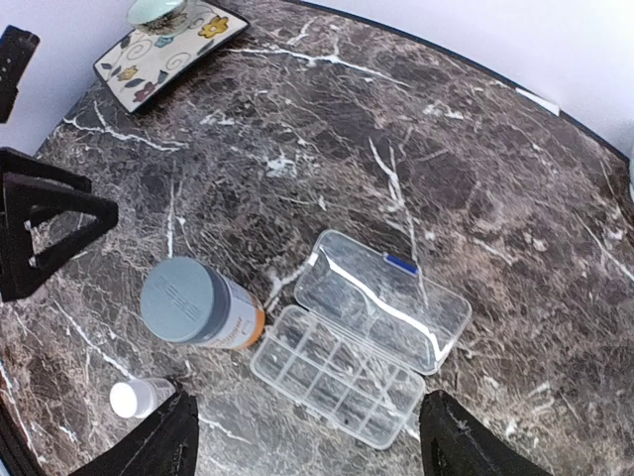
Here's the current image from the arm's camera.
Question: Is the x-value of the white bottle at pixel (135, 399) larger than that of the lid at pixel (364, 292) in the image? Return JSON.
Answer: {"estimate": "no"}

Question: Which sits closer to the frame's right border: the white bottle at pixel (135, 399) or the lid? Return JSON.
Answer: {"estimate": "the lid"}

